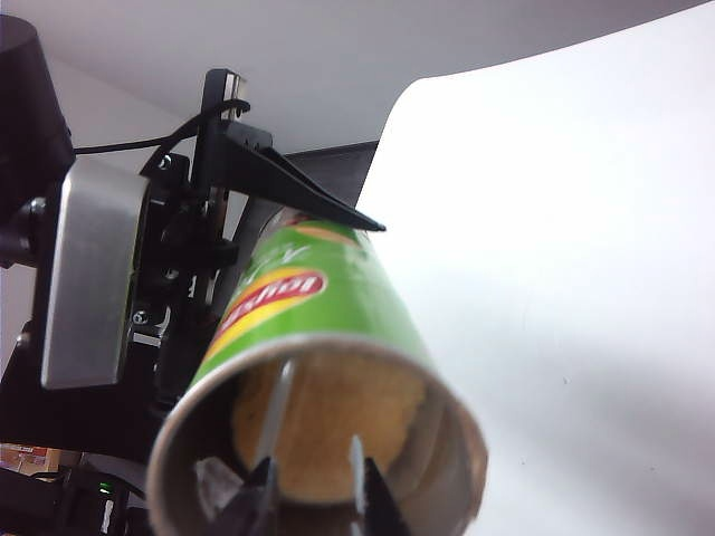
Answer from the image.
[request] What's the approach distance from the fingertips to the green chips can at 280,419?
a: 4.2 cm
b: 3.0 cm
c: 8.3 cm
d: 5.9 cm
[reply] b
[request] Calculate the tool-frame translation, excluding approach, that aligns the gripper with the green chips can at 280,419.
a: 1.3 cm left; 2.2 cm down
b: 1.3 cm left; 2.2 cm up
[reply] a
